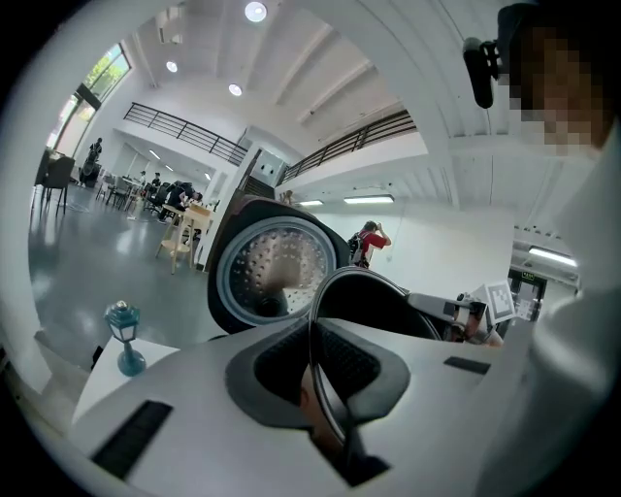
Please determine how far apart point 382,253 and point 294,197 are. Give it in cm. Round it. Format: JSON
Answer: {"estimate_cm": 338}
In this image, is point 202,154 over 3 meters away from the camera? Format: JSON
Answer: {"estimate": true}
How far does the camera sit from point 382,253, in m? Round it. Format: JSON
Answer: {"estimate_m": 2.69}
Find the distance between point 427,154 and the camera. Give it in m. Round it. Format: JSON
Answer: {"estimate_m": 1.21}
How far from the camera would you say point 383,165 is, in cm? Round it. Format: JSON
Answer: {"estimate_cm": 178}
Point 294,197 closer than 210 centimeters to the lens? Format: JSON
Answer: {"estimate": false}
